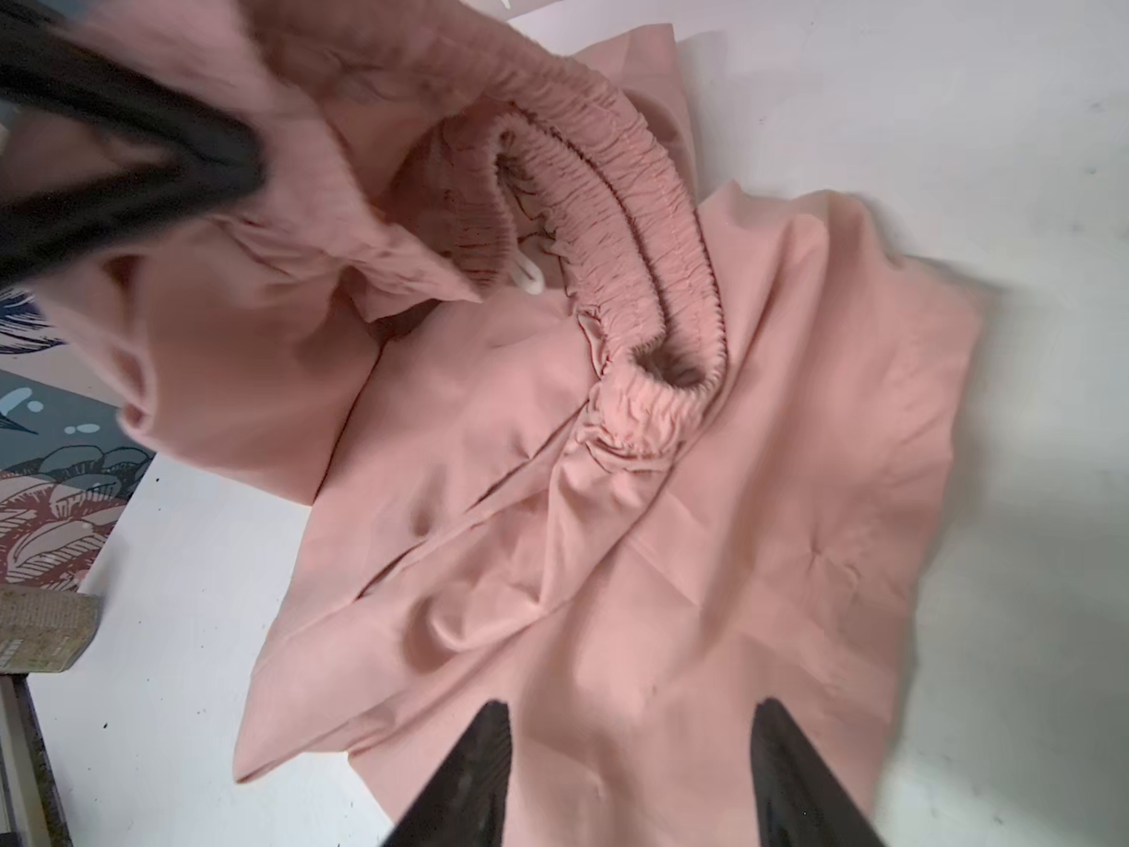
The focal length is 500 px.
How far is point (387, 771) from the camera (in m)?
0.20
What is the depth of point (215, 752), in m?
0.30
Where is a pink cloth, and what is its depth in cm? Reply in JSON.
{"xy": [620, 474], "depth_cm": 18.3}
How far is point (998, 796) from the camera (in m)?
0.14
